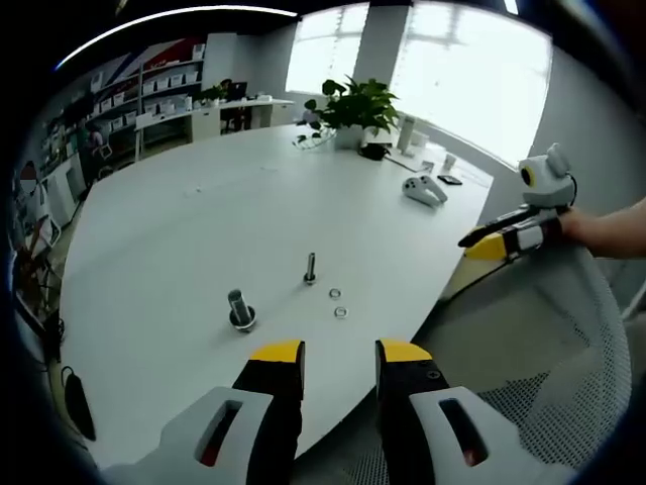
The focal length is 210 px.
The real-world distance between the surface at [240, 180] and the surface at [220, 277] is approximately 352 millimeters.
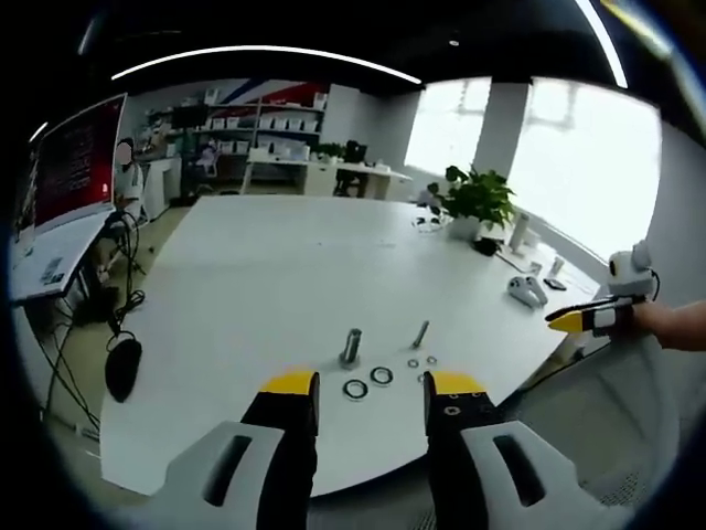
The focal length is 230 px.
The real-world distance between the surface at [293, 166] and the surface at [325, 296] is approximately 4964 millimeters.
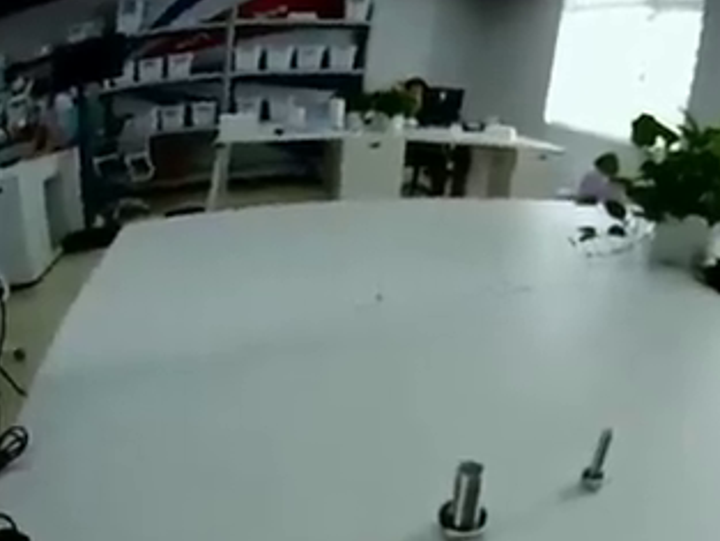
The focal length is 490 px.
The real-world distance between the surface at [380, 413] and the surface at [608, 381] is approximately 270 millimeters.
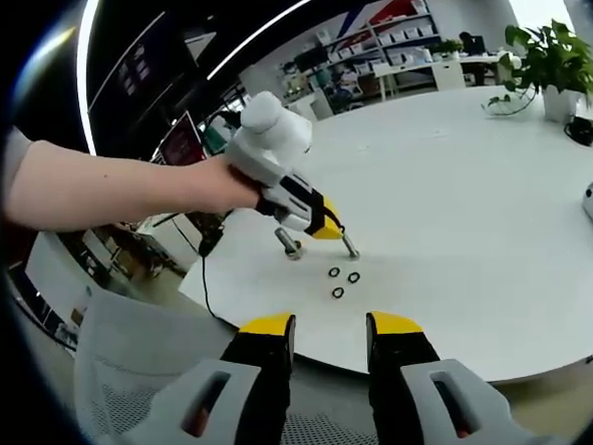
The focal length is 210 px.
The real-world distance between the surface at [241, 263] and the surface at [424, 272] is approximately 400 millimeters.
